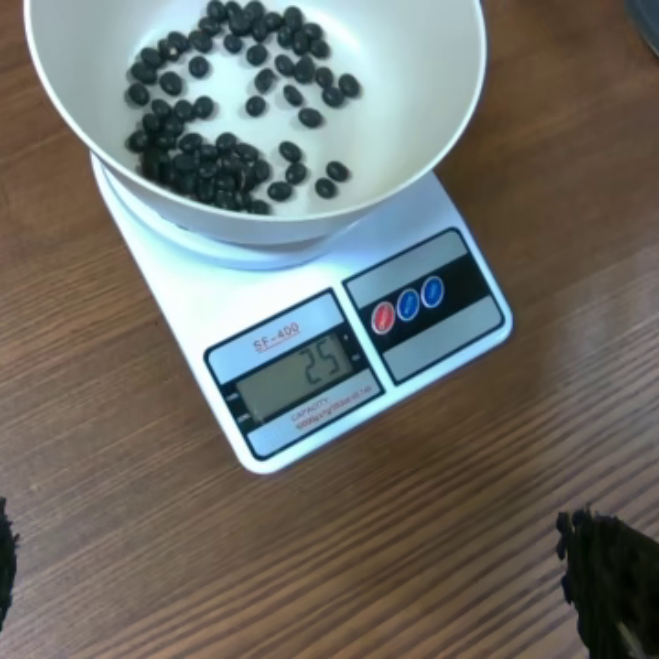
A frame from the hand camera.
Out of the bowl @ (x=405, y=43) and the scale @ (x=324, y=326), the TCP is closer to the scale.
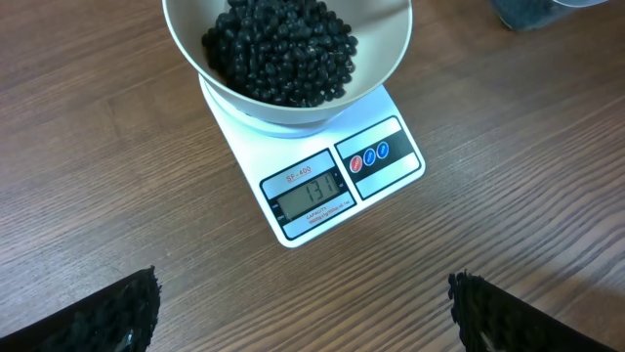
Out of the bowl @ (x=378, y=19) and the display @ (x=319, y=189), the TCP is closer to the display.
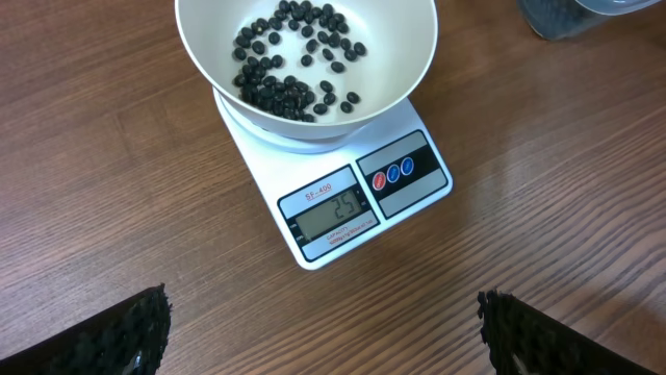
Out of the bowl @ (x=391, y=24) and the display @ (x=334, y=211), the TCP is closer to the display.
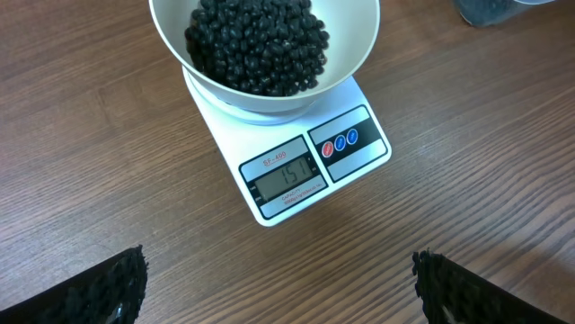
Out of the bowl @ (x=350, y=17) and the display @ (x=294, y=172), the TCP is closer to the display.
